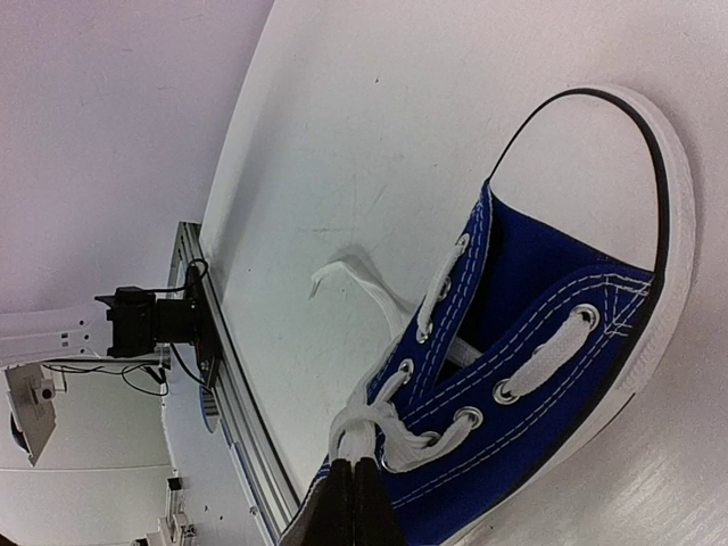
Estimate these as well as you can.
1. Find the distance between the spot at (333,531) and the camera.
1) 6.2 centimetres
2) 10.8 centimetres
1
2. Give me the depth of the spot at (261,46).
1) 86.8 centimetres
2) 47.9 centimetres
2
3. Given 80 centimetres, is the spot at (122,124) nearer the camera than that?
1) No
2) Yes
2
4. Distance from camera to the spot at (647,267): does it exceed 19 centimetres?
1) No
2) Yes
1
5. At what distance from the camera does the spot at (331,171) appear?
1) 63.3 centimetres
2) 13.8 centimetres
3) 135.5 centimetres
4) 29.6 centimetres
4
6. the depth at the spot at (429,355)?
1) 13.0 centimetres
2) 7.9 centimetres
1
